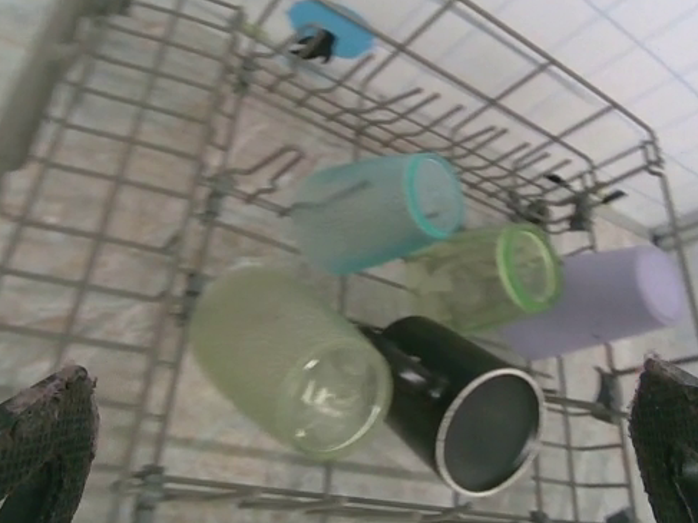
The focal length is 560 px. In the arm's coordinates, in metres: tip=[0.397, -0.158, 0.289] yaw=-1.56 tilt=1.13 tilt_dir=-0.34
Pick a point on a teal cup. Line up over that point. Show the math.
Teal cup: at (374, 212)
Where the gripper would land: (49, 486)
Error right in the picture ≈ 0.123 m
Error up in the picture ≈ 0.148 m
Picture right, in the arm's axes = (cos(yaw), sin(yaw)) = (cos(-1.56), sin(-1.56)) = (0.011, -1.000)
Picture up, in the arm's axes = (-sin(yaw), cos(yaw)) = (1.000, 0.011)
Move = error right × picture right + error up × picture up = 0.123 × (0.011, -1.000) + 0.148 × (1.000, 0.011) = (0.149, -0.121) m
Target = tip + move = (0.397, -0.158) + (0.149, -0.121) = (0.546, -0.279) m
Distance to move = √(0.149² + (-0.121)²) = 0.192 m
Lined up before the move (within 0.02 m)? 0.192 ≥ 0.02, so no
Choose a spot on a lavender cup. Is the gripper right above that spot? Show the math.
Lavender cup: at (596, 301)
Where the gripper would land: (49, 486)
Error right in the picture ≈ 0.316 m
Error up in the picture ≈ 0.127 m
Picture right, in the arm's axes = (cos(yaw), sin(yaw)) = (cos(-1.56), sin(-1.56)) = (0.011, -1.000)
Picture up, in the arm's axes = (-sin(yaw), cos(yaw)) = (1.000, 0.011)
Move = error right × picture right + error up × picture up = 0.316 × (0.011, -1.000) + 0.127 × (1.000, 0.011) = (0.130, -0.315) m
Target = tip + move = (0.397, -0.158) + (0.130, -0.315) = (0.527, -0.473) m
Distance to move = √(0.130² + (-0.315)²) = 0.341 m
Lined up (within 0.02 m)? 0.341 ≥ 0.02, so no
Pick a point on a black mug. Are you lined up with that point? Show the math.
Black mug: at (460, 406)
Where the gripper would land: (49, 486)
Error right in the picture ≈ 0.179 m
Error up in the picture ≈ 0.041 m
Picture right, in the arm's axes = (cos(yaw), sin(yaw)) = (cos(-1.56), sin(-1.56)) = (0.011, -1.000)
Picture up, in the arm's axes = (-sin(yaw), cos(yaw)) = (1.000, 0.011)
Move = error right × picture right + error up × picture up = 0.179 × (0.011, -1.000) + 0.041 × (1.000, 0.011) = (0.043, -0.179) m
Target = tip + move = (0.397, -0.158) + (0.043, -0.179) = (0.440, -0.337) m
Distance to move = √(0.043² + (-0.179)²) = 0.184 m
Lined up (within 0.02 m)? 0.184 ≥ 0.02, so no
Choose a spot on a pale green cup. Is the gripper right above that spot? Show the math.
Pale green cup: at (290, 357)
Where the gripper would land: (49, 486)
Error right in the picture ≈ 0.064 m
Error up in the picture ≈ 0.047 m
Picture right, in the arm's axes = (cos(yaw), sin(yaw)) = (cos(-1.56), sin(-1.56)) = (0.011, -1.000)
Picture up, in the arm's axes = (-sin(yaw), cos(yaw)) = (1.000, 0.011)
Move = error right × picture right + error up × picture up = 0.064 × (0.011, -1.000) + 0.047 × (1.000, 0.011) = (0.048, -0.063) m
Target = tip + move = (0.397, -0.158) + (0.048, -0.063) = (0.445, -0.221) m
Distance to move = √(0.048² + (-0.063)²) = 0.079 m
Lined up (within 0.02 m)? 0.079 ≥ 0.02, so no
